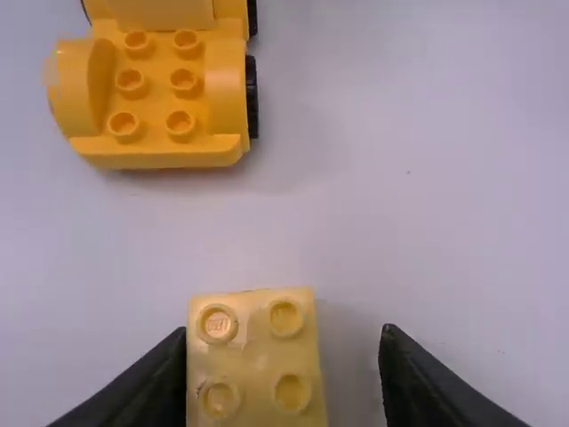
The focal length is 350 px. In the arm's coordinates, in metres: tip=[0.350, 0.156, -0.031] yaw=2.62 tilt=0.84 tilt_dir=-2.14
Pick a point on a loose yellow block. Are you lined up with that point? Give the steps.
Loose yellow block: pixel (253, 356)
Where the gripper would land if lowered vertically: (288, 345)
Offset right in the picture ~ -0.009 m
Offset up in the picture ~ -0.003 m
Picture right, in the arm's axes = (cos(yaw), sin(yaw)) = (cos(2.62), sin(2.62)) = (-0.867, 0.498)
Picture up, in the arm's axes = (-sin(yaw), cos(yaw)) = (-0.498, -0.867)
Move = offset right * picture right + offset up * picture up = -0.009 * (-0.867, 0.498) + (-0.003) * (-0.498, -0.867) = (0.009, -0.002) m
Target = tip + move = (0.350, 0.156) + (0.009, -0.002) = (0.359, 0.154) m
Distance to move = sqrt(0.009**2 + (-0.002)**2) = 0.009 m
Lined up (within 0.02 m)? 0.009 < 0.02, so yes
